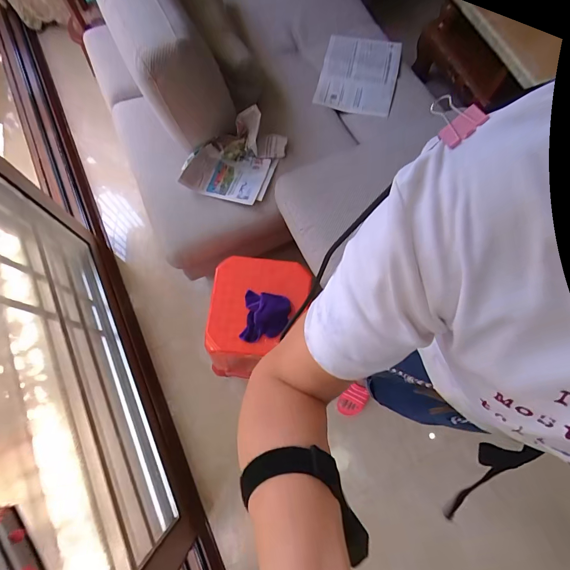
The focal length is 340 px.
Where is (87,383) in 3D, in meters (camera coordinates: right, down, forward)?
(-0.589, 0.294, 1.022)

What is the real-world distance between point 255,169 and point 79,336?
0.750m

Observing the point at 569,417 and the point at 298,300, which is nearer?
the point at 569,417

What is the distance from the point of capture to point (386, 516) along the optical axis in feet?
4.014

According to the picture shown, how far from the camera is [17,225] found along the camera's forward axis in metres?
1.003

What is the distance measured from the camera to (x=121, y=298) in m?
1.376

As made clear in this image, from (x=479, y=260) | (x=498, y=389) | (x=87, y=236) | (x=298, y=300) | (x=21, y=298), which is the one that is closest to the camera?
(x=479, y=260)

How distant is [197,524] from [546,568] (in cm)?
119.5

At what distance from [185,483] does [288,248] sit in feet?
2.882

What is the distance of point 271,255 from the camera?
1.295 m

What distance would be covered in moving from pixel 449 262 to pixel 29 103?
208.1 cm

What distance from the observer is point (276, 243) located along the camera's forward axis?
123.7 centimetres

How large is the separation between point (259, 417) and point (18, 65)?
229.9 centimetres

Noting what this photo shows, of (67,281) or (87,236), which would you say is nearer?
(67,281)

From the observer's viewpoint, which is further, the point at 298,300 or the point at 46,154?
the point at 46,154

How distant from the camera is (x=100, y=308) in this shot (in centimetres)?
124.8

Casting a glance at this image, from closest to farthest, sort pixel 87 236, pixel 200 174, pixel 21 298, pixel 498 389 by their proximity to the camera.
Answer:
pixel 498 389, pixel 200 174, pixel 87 236, pixel 21 298

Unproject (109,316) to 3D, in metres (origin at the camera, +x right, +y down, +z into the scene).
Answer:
(-0.646, 0.116, 1.261)

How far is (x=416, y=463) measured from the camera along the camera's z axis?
47.19 inches

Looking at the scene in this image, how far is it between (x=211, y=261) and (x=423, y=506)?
1158 mm

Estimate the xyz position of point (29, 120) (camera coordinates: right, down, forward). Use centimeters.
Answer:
(-118.1, -76.2, 158.5)

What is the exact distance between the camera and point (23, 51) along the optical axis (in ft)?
5.722

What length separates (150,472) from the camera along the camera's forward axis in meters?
1.059
